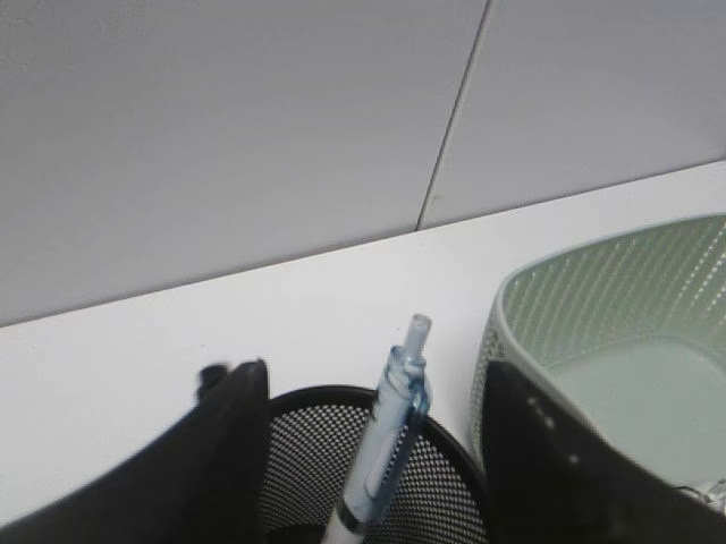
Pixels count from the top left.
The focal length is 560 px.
Need the left-right offset of the blue pen wrt the fingertips. No need to be exact. Spell it out.

right five millimetres

Measured only along the gripper's pointing direction, how far away from the fingertips is the blue pen? No need to be exact. Spell it out.

twenty-eight millimetres

Quick one: in the hand's frame, is the blue pen up or down from the tool line, and how far? No need to be exact. Spell it out.

down thirty-three millimetres

